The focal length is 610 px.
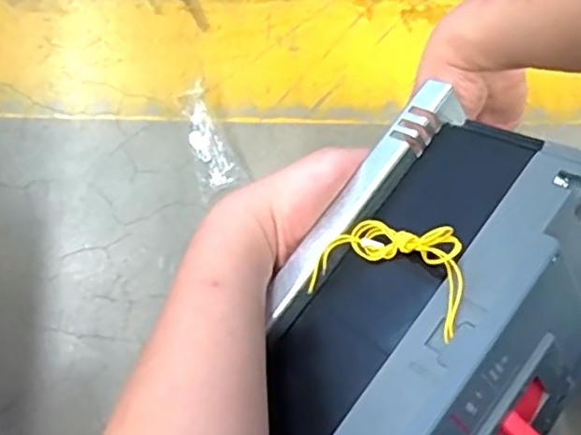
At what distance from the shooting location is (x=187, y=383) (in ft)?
0.89

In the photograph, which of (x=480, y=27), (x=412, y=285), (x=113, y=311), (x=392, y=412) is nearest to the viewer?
(x=392, y=412)

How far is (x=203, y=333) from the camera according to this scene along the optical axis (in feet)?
0.97

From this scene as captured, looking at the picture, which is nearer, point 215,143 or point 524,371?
point 524,371

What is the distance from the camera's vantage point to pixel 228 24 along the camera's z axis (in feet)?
2.00

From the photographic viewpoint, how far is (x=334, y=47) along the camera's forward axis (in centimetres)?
60.7

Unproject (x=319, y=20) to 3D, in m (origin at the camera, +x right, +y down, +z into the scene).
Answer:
(0.029, -0.200, 0.611)

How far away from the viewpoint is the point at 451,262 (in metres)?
0.32

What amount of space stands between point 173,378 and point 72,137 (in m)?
0.39

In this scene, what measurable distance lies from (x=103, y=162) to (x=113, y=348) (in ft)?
0.58

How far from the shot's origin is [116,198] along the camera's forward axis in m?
0.58

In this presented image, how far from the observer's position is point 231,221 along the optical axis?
0.35m

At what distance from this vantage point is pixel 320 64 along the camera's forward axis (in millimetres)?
605

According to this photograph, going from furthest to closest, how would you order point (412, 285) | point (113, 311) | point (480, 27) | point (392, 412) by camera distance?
point (113, 311) > point (480, 27) > point (412, 285) > point (392, 412)

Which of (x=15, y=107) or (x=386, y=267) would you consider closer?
(x=386, y=267)

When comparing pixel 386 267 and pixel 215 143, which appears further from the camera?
pixel 215 143

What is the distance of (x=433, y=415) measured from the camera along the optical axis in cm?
29.6

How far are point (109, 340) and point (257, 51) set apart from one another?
12.33 inches

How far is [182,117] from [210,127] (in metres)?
0.03

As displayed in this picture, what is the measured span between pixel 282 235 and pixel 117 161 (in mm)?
273

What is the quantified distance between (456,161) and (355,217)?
74mm

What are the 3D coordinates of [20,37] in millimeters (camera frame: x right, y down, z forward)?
(-275, -183, 615)

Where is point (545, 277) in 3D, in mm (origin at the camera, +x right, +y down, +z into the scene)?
(133, 31, 315)
